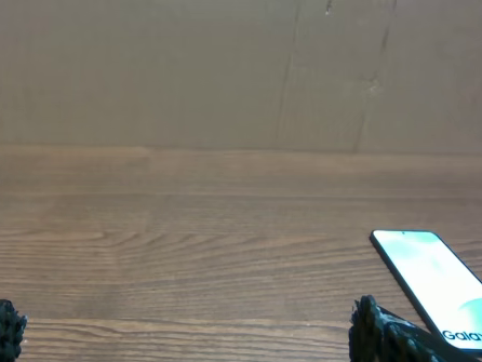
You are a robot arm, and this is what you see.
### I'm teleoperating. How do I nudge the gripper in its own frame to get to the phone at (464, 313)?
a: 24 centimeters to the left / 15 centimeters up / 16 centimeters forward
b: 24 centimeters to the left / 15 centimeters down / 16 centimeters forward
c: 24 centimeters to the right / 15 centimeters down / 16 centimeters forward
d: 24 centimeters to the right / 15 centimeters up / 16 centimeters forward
c

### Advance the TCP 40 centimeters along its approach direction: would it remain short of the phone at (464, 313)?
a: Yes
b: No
b

